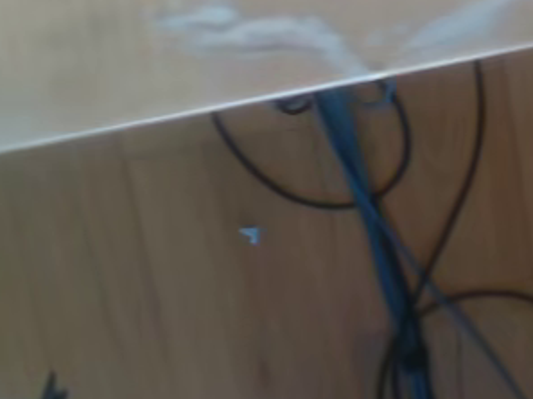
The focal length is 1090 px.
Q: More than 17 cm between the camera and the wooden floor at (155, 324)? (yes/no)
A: Yes.
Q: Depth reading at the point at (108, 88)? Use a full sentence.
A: The camera is separated from the point at (108, 88) by 32.8 cm.
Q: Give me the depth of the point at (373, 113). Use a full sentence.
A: The estimated depth of the point at (373, 113) from the camera is 36.7 cm.
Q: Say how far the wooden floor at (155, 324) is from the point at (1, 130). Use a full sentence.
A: The direct distance between the wooden floor at (155, 324) and the point at (1, 130) works out to 10.6 cm.
